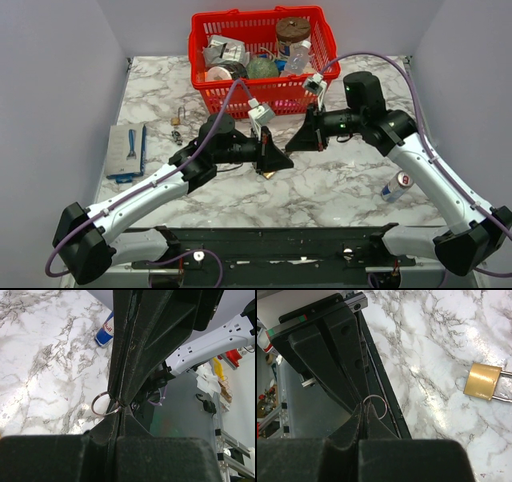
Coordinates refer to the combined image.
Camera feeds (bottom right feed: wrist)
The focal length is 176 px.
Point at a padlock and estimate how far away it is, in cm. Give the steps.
Pixel: (484, 382)
Edges: (488, 400), (494, 366)
Size in the image = √((494 − 488)² + (400 − 366)²) = 35 px
Physical size ≈ 6.6 cm
Depth = focal length × physical size ÷ size in the image = 176 × 6.6 ÷ 35 = 33.2 cm
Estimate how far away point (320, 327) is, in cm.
12.7
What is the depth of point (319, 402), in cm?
66.9
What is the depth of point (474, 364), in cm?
35.1
